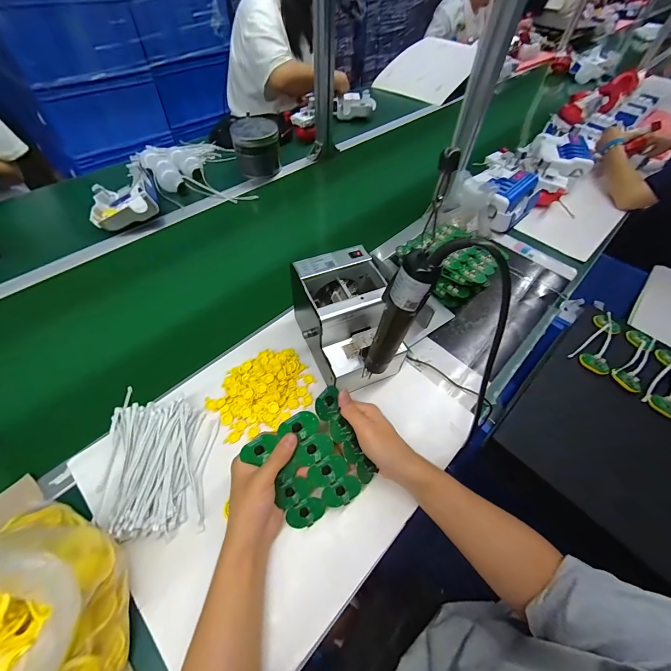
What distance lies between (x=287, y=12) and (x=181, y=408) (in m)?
1.315

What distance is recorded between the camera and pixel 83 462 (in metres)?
0.429

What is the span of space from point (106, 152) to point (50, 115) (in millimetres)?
229

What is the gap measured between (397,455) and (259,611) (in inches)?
8.88

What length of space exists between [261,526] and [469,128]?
796mm

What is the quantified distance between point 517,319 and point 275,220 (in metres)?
0.795

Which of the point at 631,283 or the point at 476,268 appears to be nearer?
the point at 476,268

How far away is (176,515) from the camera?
1.275 ft

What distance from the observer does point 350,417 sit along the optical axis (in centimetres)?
39.7

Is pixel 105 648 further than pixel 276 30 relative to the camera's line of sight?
No

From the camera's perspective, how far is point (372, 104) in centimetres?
109.2

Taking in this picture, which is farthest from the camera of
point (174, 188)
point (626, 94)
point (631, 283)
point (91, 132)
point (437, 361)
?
point (91, 132)

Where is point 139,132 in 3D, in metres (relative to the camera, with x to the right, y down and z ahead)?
(-1.022, -1.059, 1.603)

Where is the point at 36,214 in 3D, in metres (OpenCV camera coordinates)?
(-0.986, -0.398, 1.014)

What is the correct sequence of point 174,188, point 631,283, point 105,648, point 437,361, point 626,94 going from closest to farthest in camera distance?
1. point 105,648
2. point 437,361
3. point 174,188
4. point 631,283
5. point 626,94

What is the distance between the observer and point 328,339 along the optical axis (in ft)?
1.500

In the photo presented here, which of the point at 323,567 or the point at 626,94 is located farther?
the point at 626,94

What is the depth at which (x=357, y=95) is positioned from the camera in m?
1.103

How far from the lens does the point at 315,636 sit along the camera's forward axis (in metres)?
0.343

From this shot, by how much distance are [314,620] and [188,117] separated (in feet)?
7.063

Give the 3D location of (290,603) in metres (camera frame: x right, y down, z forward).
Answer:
(-0.052, 0.311, 0.357)

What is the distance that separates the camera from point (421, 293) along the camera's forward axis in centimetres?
30.6

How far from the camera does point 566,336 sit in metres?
0.671
